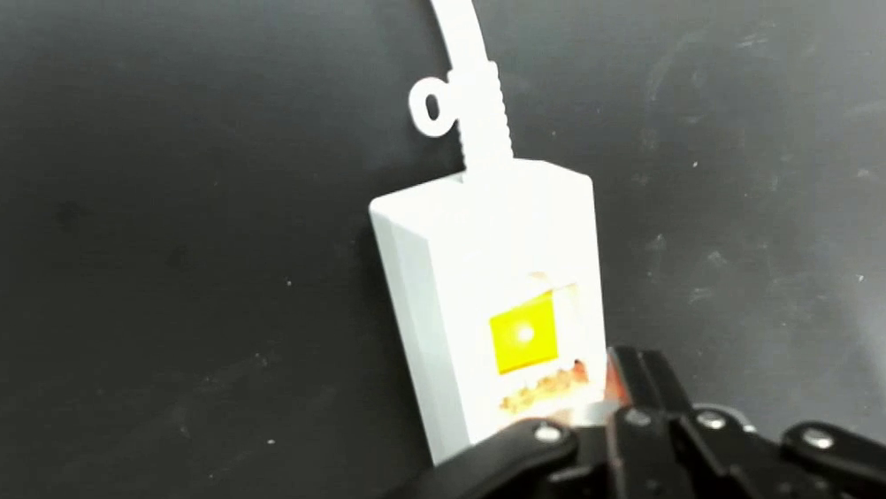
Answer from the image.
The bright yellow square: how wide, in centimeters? 1.7 cm
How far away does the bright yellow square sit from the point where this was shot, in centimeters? 17.2 cm
